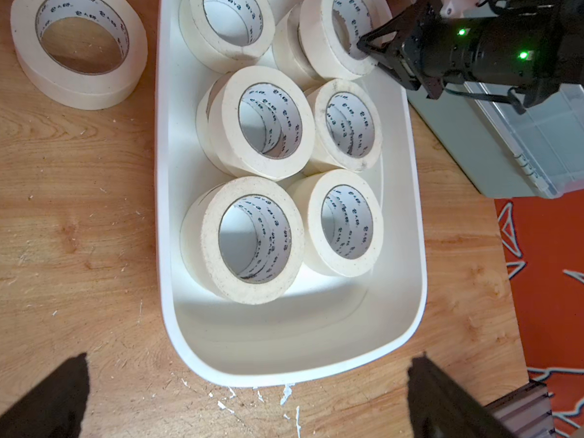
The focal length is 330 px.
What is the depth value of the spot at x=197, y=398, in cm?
34.0 centimetres

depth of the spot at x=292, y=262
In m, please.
0.333 metres

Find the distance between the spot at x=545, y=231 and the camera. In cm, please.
74.6 centimetres

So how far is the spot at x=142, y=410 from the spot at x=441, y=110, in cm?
57.4 centimetres

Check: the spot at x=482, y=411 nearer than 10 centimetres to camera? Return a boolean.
True

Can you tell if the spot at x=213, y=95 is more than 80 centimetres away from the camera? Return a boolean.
False

